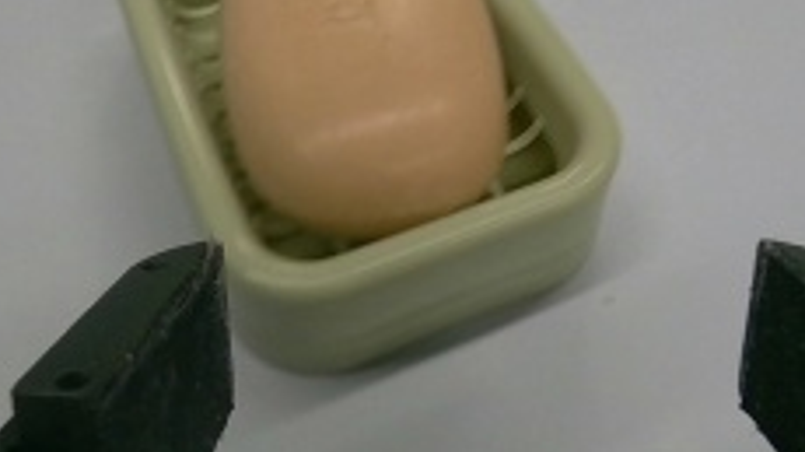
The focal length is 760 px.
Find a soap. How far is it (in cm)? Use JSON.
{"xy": [362, 64], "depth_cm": 14.4}
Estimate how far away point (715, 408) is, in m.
0.155
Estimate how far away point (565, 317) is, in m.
0.166
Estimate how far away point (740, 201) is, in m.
0.181
